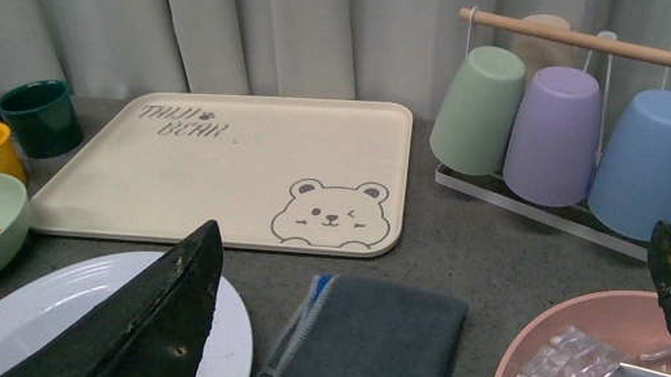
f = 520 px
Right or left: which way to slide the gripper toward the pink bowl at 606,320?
Right.
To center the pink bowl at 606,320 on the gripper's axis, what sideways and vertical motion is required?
Right 12.7 cm, down 19.2 cm.
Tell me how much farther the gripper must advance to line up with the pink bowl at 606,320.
13.3 cm.
